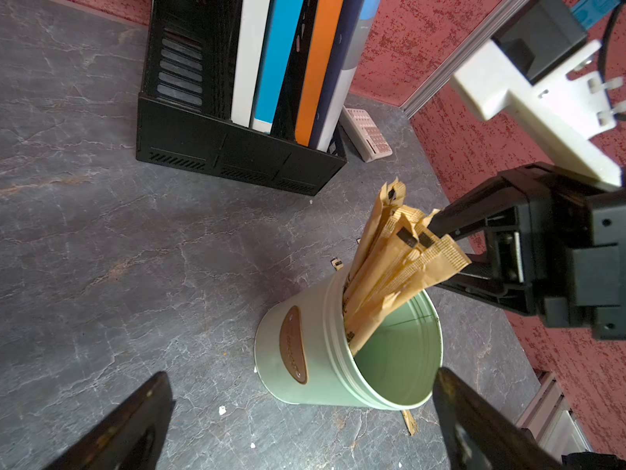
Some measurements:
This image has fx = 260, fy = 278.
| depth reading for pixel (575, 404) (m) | 0.603 |
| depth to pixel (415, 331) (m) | 0.238 |
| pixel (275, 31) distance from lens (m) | 0.218 |
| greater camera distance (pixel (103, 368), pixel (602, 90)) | pixel (103, 368) |
